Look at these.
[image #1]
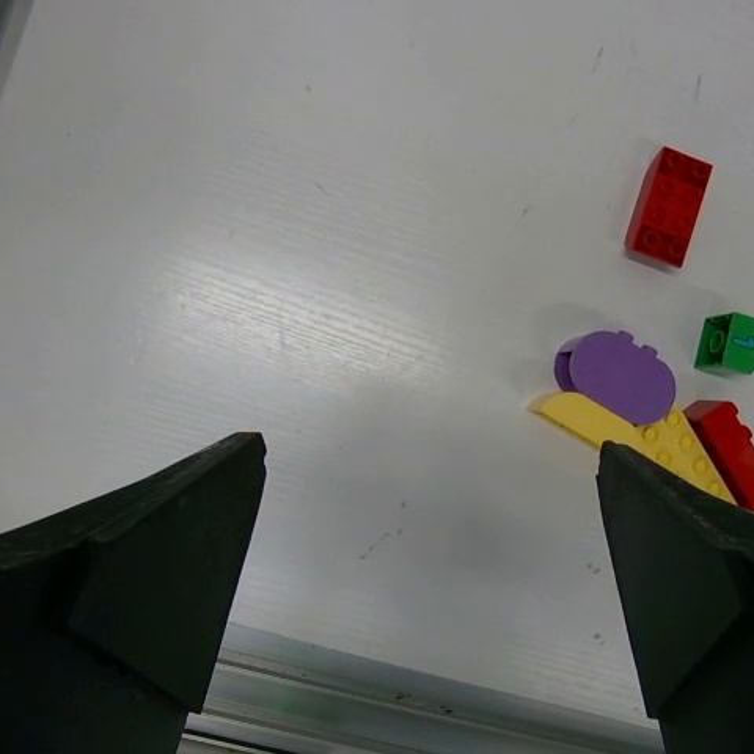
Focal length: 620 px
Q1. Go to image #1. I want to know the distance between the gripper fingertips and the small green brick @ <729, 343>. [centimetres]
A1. 25.2 cm

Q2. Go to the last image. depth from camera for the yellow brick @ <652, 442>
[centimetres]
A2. 34.5 cm

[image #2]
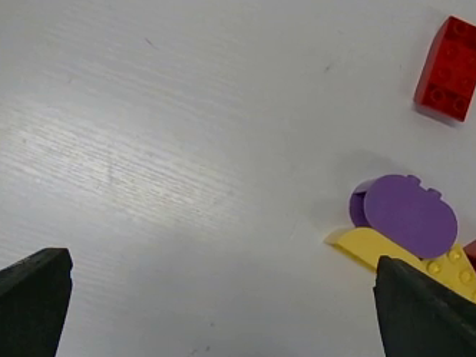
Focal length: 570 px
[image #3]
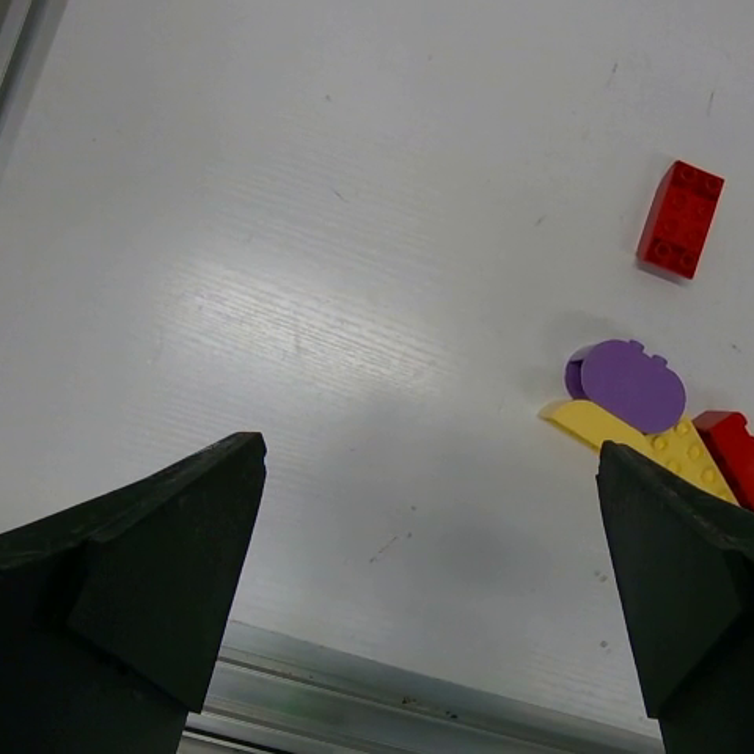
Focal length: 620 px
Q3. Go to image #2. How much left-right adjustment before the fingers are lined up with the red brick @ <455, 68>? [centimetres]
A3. 14.2 cm right

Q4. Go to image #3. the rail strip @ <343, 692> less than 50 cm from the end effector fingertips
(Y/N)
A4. Y

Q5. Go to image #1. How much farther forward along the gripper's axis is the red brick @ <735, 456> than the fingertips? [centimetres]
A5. 10.4 cm

